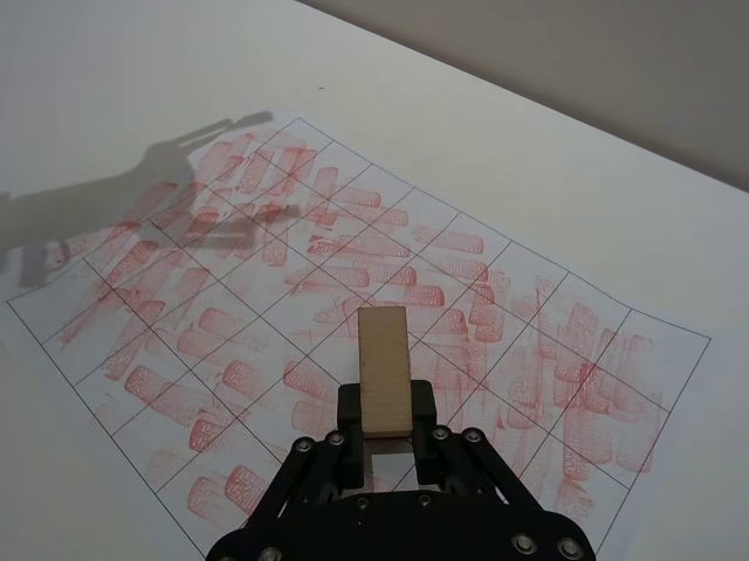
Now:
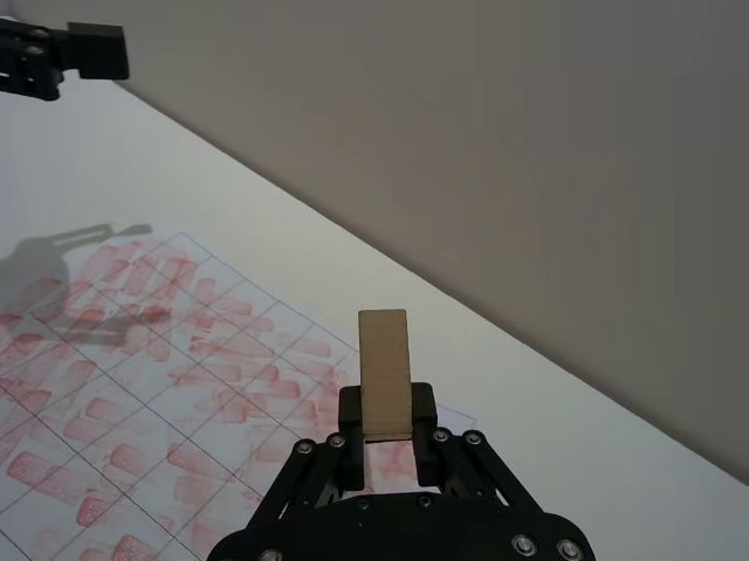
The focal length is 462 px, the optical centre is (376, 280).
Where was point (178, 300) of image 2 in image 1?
[296, 196]
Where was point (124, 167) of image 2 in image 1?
[237, 57]
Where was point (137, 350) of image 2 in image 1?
[252, 254]
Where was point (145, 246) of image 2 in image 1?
[259, 137]
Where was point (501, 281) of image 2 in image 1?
out of view
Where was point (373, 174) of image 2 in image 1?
out of view
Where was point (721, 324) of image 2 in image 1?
out of view
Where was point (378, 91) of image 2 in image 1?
out of view
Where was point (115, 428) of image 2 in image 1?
[227, 342]
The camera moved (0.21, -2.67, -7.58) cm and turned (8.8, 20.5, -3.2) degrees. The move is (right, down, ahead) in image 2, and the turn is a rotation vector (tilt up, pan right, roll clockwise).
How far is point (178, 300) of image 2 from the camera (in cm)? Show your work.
Match in image 1: (296, 196)
Lens distortion: small
Corrected for the turn = (296, 196) rotated by (-8.8, -20.5, 3.2) degrees = (113, 252)
Shift in x = 113 - 178 = -65 px
Pixels from centre = 113 - 376 = -263 px
Depth = (focal length × move right - pixels from centre × move ahead) / shift = (462 × 0.21 - (-263) × (-7.58)) / (-65) = (97.02 - 1993.54) / (-65) = -1896.52 / (-65) = 29.2 cm
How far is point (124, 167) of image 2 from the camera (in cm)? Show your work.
Match in image 1: (237, 57)
Lens distortion: small
Corrected for the turn = (237, 57) rotated by (-8.8, -20.5, 3.2) degrees = (57, 94)
Shift in y = 94 - 167 = -73 px
Pixels from centre = 94 - 280 = -186 px
Depth = (focal length × move down - pixels from centre × move ahead) / shift = (462 × (-2.67) - (-186) × (-7.58)) / (-73) = (-1233.54 - 1409.88) / (-73) = -2643.42 / (-73) = 36.2 cm
